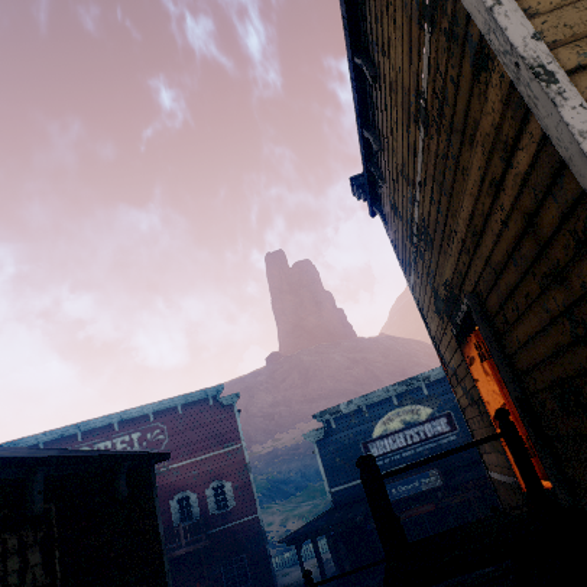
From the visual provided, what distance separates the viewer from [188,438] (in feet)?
96.0

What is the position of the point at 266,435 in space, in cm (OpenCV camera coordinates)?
(-395, 2314, 7816)

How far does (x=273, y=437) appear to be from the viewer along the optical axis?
253 feet

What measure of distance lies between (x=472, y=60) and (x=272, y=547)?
49.1 meters

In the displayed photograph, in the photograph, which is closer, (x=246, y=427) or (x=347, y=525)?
(x=347, y=525)

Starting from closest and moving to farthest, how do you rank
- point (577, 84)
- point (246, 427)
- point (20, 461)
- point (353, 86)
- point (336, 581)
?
point (577, 84)
point (20, 461)
point (353, 86)
point (336, 581)
point (246, 427)

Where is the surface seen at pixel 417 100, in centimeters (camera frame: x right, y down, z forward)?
(135, -209, 479)

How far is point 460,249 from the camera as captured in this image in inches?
205

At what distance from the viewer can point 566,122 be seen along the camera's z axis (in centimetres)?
232

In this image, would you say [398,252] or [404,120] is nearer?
[404,120]

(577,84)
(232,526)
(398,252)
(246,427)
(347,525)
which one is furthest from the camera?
(246,427)

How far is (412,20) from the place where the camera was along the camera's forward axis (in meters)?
4.06

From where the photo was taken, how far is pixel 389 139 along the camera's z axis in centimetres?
692

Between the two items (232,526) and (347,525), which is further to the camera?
(232,526)

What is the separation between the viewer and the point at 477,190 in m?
3.96

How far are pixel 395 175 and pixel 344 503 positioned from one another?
2107 centimetres

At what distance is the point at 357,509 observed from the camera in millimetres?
22624

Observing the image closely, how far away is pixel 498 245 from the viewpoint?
4011mm

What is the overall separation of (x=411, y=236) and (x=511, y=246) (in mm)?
4419

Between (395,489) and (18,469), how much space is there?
19.2m

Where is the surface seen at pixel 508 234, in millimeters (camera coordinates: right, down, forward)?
(1791, -492, 3683)

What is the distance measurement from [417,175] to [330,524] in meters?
20.5

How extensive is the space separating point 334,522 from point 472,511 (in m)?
6.54
